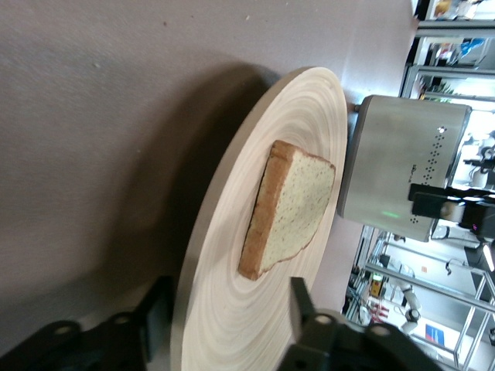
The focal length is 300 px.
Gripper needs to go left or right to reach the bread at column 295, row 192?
The bread at column 295, row 192? right.

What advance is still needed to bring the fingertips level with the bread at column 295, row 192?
It's 7.7 cm.

